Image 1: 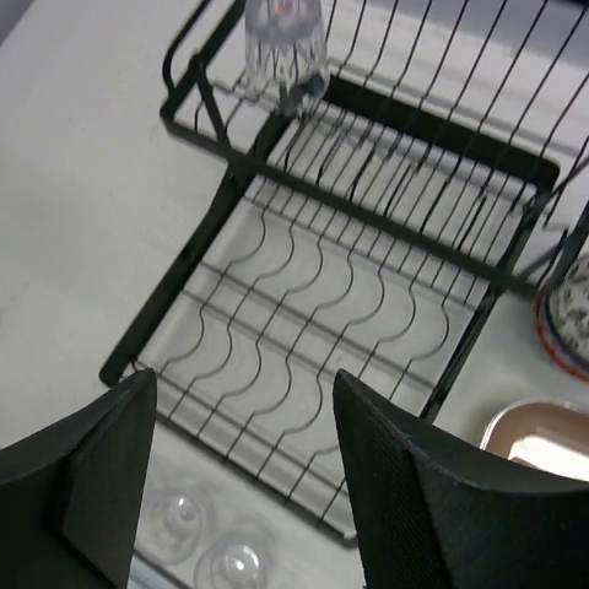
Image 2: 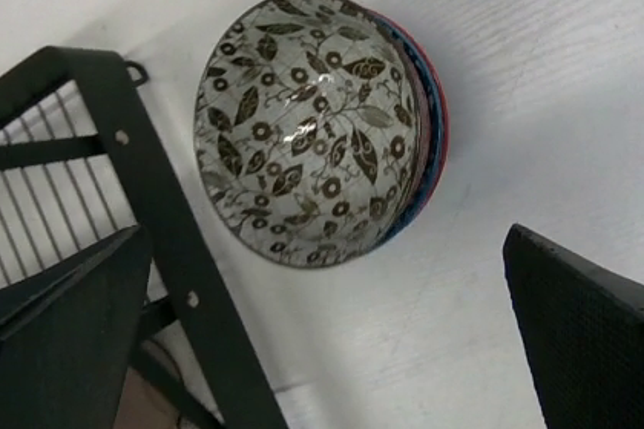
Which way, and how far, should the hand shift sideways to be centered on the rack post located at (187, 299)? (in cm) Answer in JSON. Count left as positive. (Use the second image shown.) {"left_cm": 7.3}
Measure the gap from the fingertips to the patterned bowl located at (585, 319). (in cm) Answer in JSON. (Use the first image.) {"answer_cm": 43.3}
